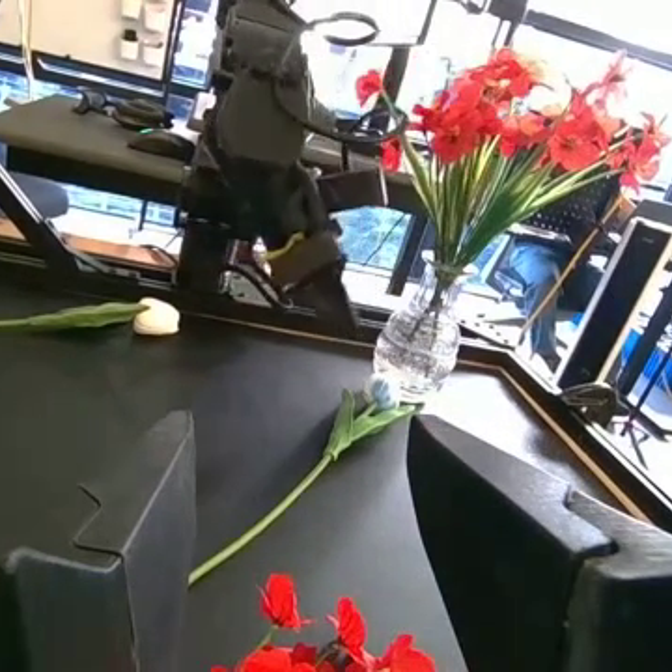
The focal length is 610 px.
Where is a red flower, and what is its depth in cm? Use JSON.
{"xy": [279, 594], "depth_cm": 28.2}
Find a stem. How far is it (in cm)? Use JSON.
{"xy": [262, 525], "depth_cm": 36.6}
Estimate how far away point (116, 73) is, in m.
2.95
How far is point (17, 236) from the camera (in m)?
0.67
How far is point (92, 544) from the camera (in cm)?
6.2
